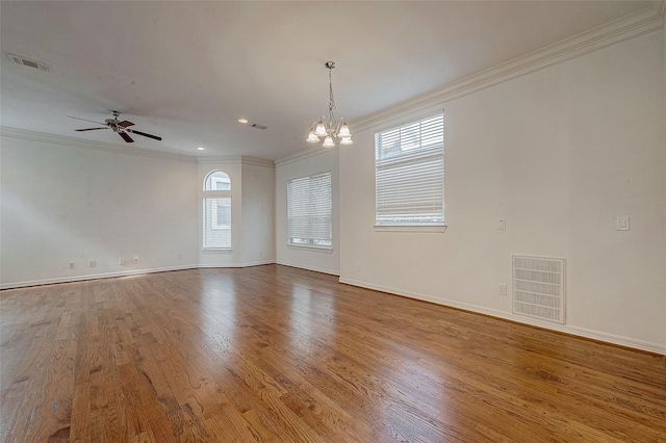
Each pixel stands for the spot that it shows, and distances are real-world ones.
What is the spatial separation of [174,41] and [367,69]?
6.59ft

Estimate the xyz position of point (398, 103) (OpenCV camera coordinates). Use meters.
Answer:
(0.97, -1.77, 4.06)

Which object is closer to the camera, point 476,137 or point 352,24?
point 352,24

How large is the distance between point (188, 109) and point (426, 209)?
3.93 metres

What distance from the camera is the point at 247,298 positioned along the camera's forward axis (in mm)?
4164

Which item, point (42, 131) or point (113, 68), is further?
point (42, 131)

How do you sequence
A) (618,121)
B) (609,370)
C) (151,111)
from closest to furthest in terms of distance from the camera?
(609,370) → (618,121) → (151,111)

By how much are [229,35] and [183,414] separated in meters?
3.08

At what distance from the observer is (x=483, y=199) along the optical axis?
3.34m

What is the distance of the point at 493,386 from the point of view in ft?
6.21

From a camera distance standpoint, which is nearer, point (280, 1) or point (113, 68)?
point (280, 1)

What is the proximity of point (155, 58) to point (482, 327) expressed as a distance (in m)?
4.58

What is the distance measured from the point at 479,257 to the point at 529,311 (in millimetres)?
749

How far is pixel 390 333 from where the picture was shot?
2830 millimetres

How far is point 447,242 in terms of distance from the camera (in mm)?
3656

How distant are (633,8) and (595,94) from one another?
2.15 feet

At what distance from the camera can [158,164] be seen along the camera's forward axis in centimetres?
667

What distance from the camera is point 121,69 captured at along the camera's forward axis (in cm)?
309

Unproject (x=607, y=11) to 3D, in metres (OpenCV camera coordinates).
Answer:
(2.36, -1.81, 2.34)

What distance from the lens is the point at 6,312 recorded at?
364 cm

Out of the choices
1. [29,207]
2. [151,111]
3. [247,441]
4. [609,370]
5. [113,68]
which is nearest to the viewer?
[247,441]

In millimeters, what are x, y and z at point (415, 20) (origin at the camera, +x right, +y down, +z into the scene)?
(732, -1781, 2400)

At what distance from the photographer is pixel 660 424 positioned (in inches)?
60.3
